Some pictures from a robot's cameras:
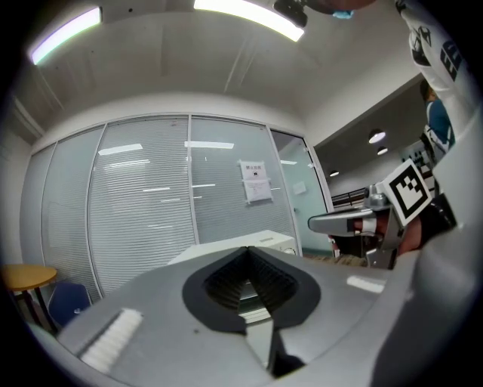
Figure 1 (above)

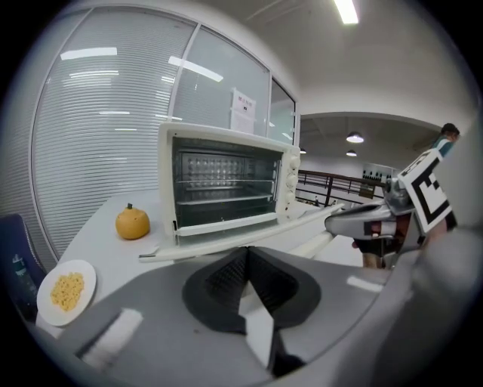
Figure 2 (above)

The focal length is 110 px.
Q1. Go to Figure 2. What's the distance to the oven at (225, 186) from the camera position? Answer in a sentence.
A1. Along the camera's viewing axis, the oven at (225, 186) is 51 cm out.

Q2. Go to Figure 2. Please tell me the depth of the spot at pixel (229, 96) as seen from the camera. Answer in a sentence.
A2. The depth of the spot at pixel (229, 96) is 86 cm.

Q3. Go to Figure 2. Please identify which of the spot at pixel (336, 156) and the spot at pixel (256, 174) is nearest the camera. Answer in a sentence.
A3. Between the spot at pixel (256, 174) and the spot at pixel (336, 156), the nearer to the camera turns out to be the spot at pixel (256, 174).

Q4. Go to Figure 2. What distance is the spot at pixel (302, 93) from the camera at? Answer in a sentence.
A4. The spot at pixel (302, 93) lies at roughly 170 cm from the camera.

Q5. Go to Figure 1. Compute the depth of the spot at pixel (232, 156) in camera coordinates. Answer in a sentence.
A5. Looking through the camera, the spot at pixel (232, 156) is about 119 cm away.

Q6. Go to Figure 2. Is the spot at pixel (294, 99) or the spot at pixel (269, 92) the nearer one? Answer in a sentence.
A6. Looking at the spot at pixel (294, 99) and the spot at pixel (269, 92), the camera sits closer to the spot at pixel (269, 92).

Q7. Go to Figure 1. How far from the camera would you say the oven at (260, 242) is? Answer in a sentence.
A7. From the lens, the oven at (260, 242) is about 38 cm away.

